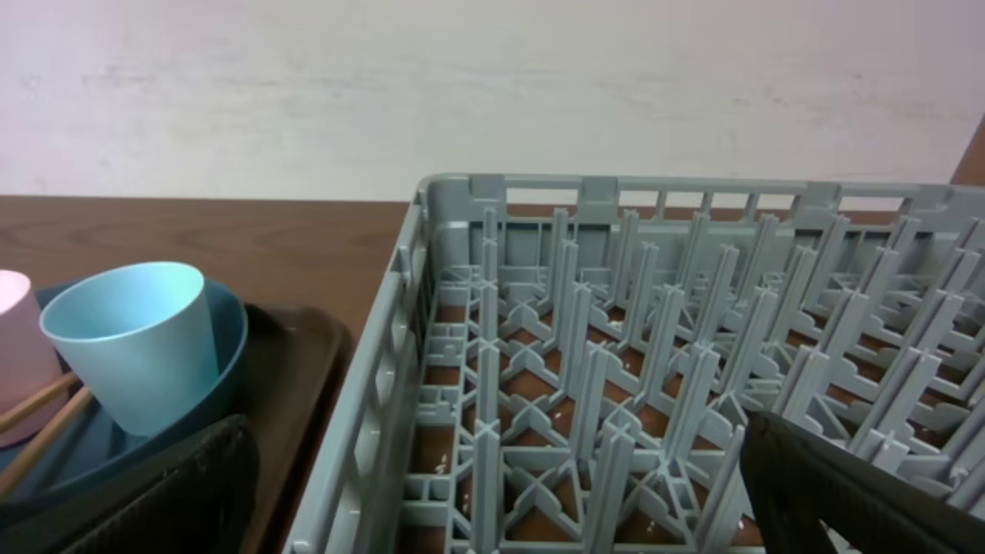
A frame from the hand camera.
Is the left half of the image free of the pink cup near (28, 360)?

no

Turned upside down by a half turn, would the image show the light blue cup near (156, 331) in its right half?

yes

